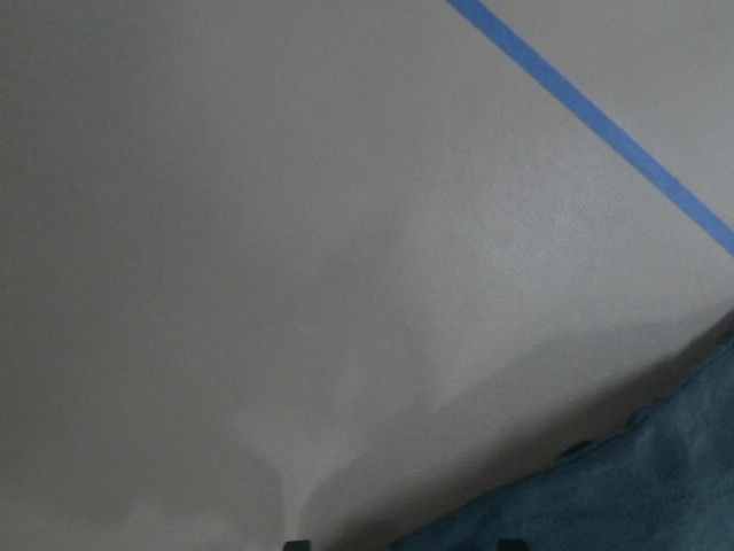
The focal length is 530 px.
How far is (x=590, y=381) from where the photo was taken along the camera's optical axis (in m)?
0.208

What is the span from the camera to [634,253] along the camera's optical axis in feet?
0.725

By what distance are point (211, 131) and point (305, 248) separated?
4.8 centimetres

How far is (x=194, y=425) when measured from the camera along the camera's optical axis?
0.161 m

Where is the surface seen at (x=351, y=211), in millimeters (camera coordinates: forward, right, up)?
(183, -5, 23)

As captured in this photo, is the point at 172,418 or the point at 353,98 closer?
the point at 172,418

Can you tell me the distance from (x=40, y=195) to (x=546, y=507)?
192mm

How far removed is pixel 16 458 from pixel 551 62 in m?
0.229

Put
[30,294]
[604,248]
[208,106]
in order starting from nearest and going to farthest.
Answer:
[30,294] → [208,106] → [604,248]

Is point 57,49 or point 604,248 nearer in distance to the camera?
point 57,49

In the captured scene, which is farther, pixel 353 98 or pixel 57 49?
pixel 353 98

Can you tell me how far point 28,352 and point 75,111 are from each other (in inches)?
2.80

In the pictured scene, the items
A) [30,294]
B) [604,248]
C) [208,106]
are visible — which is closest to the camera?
[30,294]

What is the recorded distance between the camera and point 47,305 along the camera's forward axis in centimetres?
15.1

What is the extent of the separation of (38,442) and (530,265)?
17.1 cm

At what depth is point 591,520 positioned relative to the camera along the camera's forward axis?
193 millimetres

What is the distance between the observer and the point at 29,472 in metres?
0.146

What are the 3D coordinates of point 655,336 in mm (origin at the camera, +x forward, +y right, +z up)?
(220, 119, -24)

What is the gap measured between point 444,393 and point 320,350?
0.156 ft

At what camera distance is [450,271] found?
0.193 m

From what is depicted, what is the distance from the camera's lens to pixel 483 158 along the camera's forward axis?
0.201 meters

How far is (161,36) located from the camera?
0.550 feet

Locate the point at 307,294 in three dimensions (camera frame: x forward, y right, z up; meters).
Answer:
(0.175, -0.020, -0.005)
